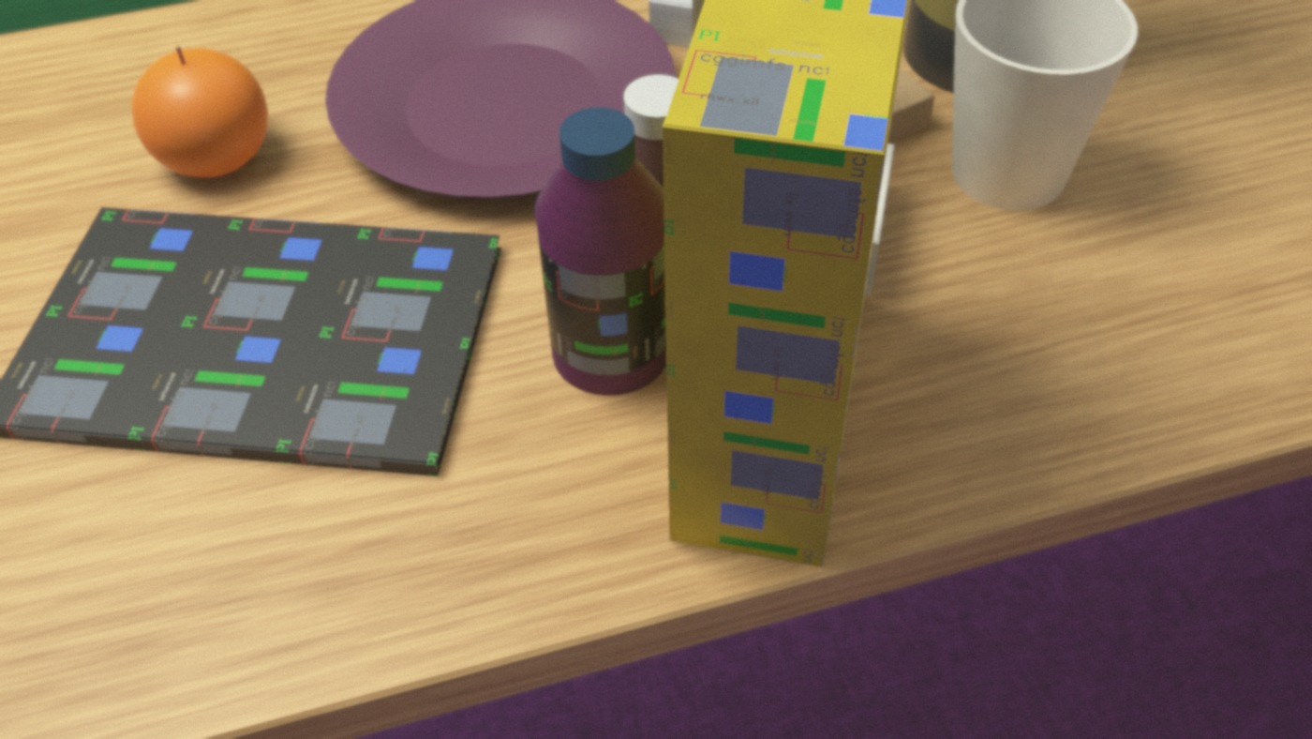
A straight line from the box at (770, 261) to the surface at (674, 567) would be 174 mm long.
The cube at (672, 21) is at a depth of 757 mm.
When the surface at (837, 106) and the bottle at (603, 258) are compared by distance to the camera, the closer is the surface at (837, 106).
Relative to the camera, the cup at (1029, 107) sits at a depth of 612 mm.
